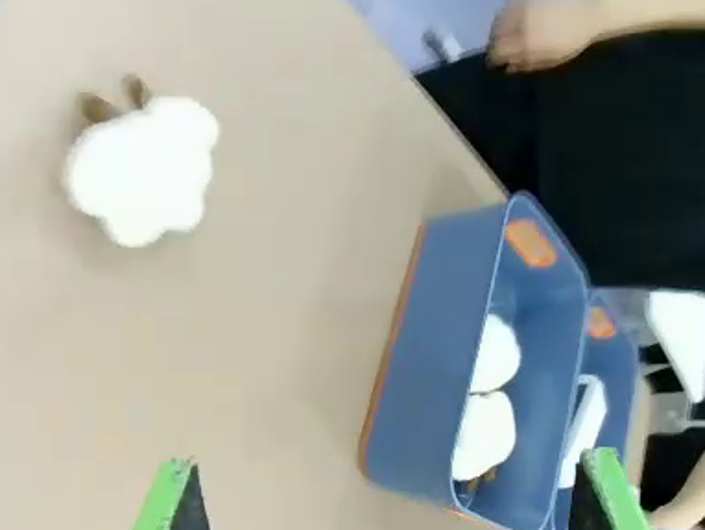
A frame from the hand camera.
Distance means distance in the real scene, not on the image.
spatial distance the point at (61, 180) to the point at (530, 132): 581 mm.
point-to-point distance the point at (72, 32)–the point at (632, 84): 573 mm.
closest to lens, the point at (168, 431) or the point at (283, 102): The point at (168, 431).
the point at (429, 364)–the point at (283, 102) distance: 235 mm.
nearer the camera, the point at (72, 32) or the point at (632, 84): The point at (72, 32).
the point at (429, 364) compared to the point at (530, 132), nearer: The point at (429, 364).
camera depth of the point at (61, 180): 356 mm.
